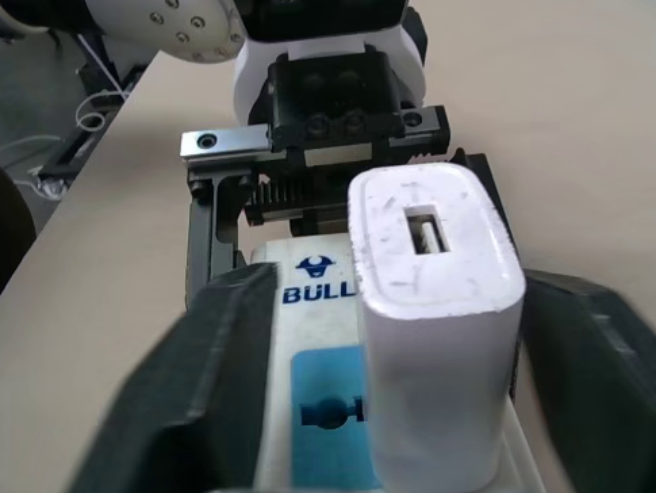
How far is the white charger seen at (432, 312) from where the picture was taken? (Unit: cm) Just the number.
Answer: 7.6
Depth to pixel (396, 360), please. (Unit: cm) Just the number.
Answer: 8.0
What's the depth to pixel (242, 320)? (Unit: cm) Just the number.
Answer: 8.3
Please report the distance between the lens and pixel (499, 443). (Unit: cm) Just the number.
Answer: 9.6
Distance between pixel (480, 317) and the white charger seen at (432, 312) please
(Unit: cm) Just the number.
Answer: 0.7
Can you tell how far pixel (106, 145) is from the camera? (Unit: cm) Just the number.
Answer: 33.0
